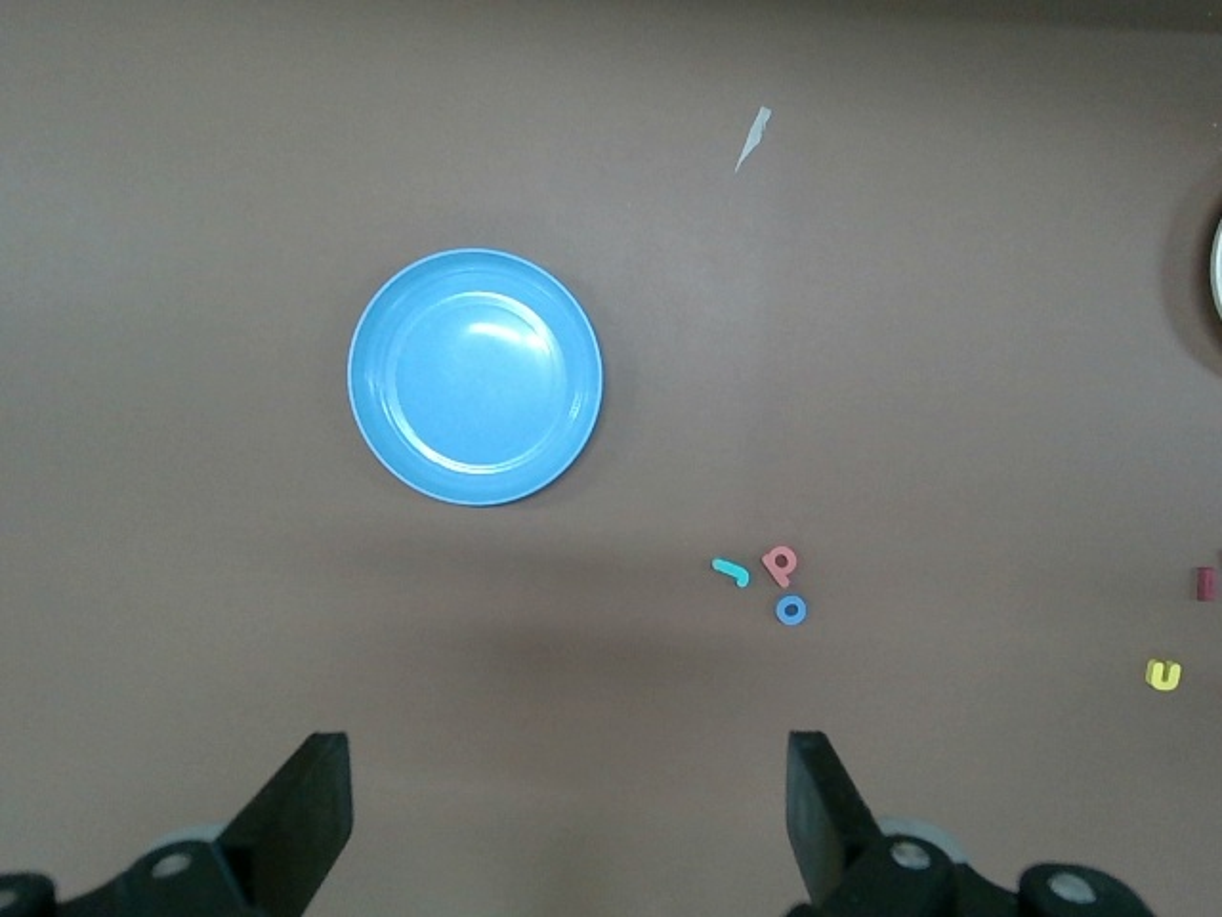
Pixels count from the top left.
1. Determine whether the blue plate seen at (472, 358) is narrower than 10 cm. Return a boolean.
False
